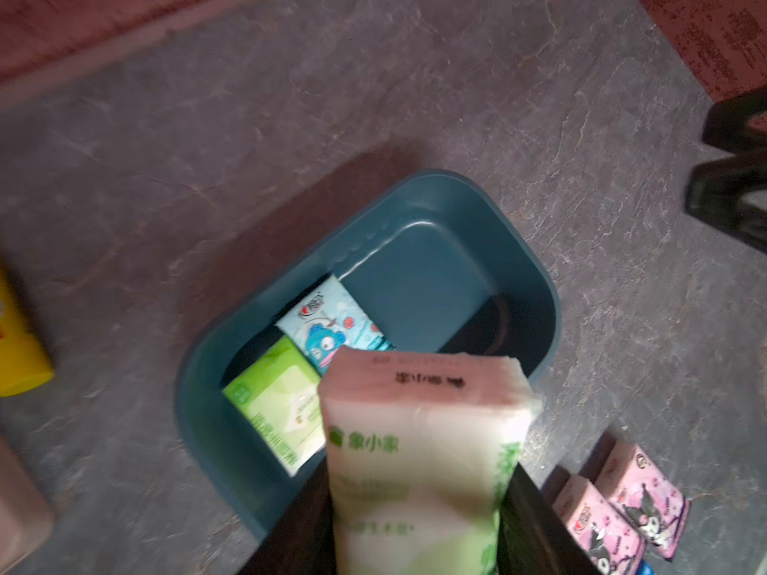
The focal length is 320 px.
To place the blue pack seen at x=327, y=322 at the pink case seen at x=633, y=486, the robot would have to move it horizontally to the right in the image.
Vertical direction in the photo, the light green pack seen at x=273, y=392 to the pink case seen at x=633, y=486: down.
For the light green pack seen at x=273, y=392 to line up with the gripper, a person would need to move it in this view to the right.
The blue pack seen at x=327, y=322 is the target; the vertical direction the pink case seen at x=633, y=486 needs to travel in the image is up.
